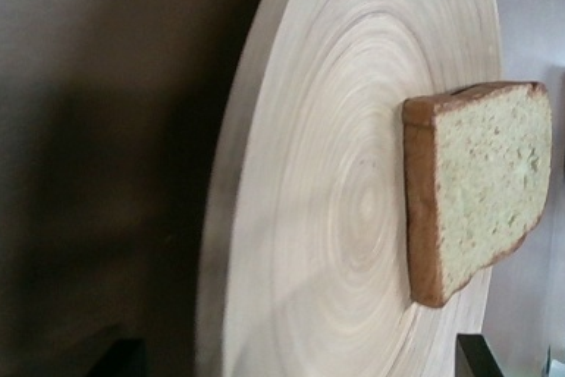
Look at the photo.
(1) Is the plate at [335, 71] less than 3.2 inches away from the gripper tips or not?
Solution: No
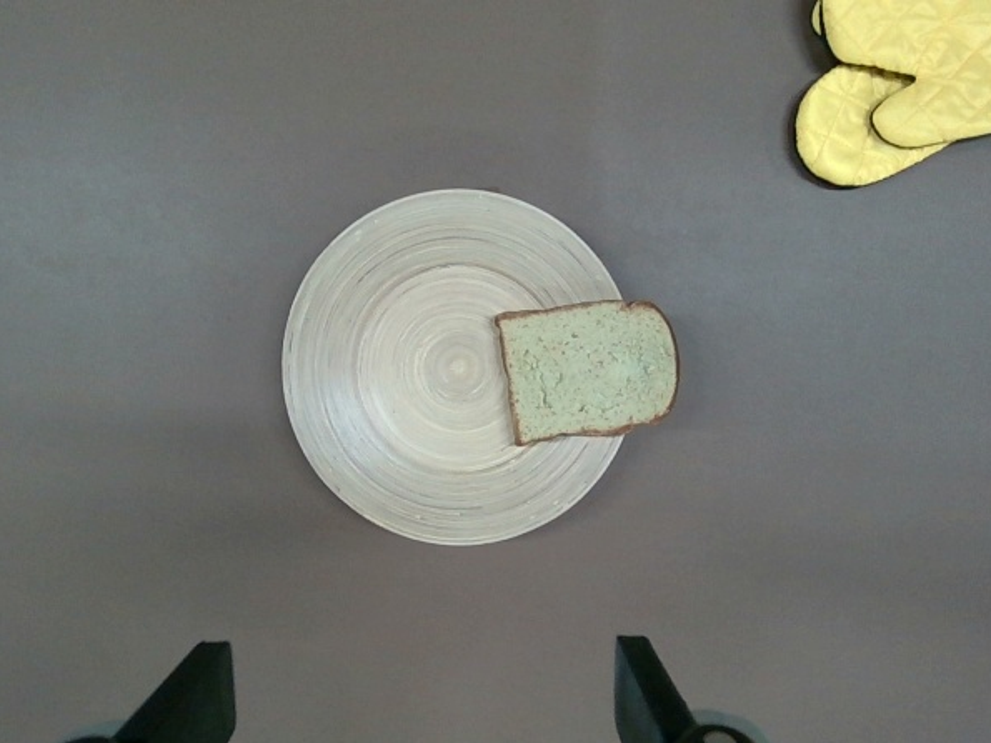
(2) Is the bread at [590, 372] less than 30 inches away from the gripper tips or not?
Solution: Yes
